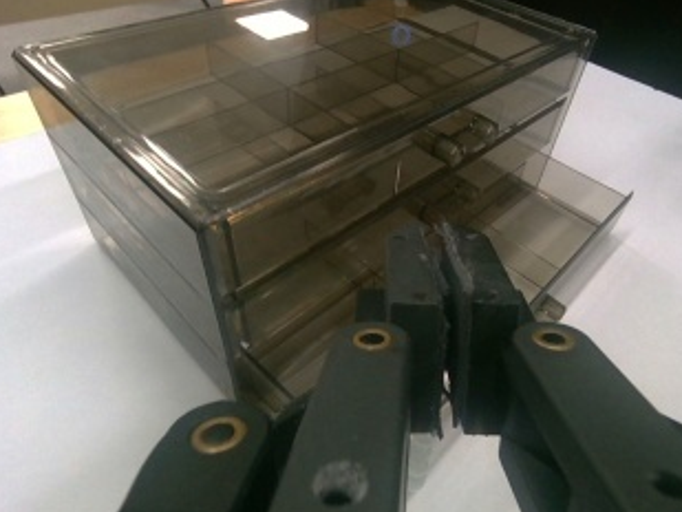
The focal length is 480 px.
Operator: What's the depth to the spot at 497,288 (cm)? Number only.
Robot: 7.8
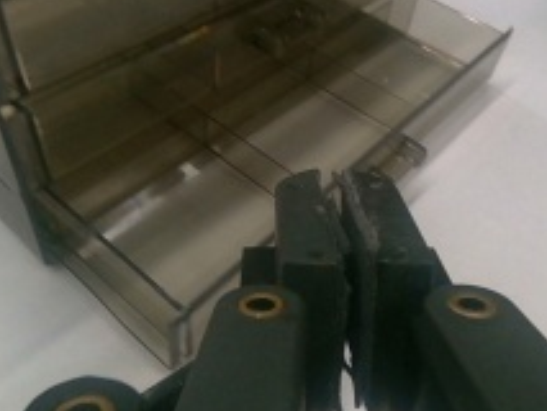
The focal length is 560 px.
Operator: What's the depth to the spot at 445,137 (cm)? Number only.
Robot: 26.9
